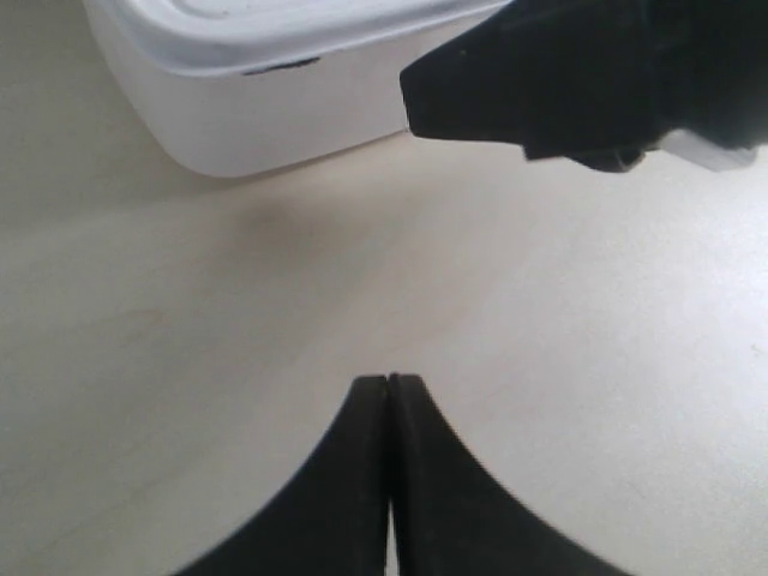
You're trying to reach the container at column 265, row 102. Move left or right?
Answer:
Hmm, left.
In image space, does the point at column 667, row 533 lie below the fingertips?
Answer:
Yes.
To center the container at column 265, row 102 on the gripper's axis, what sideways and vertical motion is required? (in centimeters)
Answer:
The gripper should go 3 centimeters to the left and 6 centimeters up.
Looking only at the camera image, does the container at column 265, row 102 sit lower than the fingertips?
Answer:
No.
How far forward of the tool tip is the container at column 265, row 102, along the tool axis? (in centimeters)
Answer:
Something like 7 centimeters.
